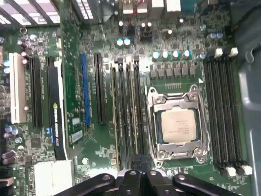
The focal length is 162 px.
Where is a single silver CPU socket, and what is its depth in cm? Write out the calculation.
Position in the image: (177, 127)
Edge pixels: (178, 107), (178, 143)
Span in the image = 143 - 107 = 36 px
True span ~ 4.5 cm
Depth = focal length * true span / span in the image = 162 * 4.5 / 36 = 20.2 cm
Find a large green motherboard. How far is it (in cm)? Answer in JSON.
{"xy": [101, 151], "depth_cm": 20.7}
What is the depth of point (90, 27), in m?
0.216
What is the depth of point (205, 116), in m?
0.214
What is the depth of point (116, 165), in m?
0.206
